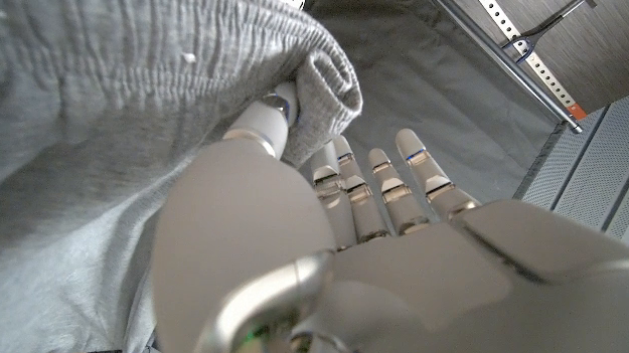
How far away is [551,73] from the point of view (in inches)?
23.02

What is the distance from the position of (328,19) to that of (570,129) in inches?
27.45

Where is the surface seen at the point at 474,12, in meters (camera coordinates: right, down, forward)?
(0.402, -0.377, 0.582)

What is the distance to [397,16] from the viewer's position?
0.583 metres

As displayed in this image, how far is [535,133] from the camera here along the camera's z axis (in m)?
0.611

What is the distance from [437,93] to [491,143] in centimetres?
19.0

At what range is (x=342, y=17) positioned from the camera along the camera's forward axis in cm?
56.2

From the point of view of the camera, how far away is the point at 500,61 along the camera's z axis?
59.4 centimetres

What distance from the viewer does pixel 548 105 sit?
1.980ft

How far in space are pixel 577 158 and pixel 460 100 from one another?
1.195 ft

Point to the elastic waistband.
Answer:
(323, 81)

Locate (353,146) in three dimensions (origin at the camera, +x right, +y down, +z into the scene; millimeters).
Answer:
(102, -71, 586)

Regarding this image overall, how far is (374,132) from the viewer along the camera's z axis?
593 mm

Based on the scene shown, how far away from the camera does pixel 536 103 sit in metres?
0.609

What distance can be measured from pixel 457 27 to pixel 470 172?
35.3 cm
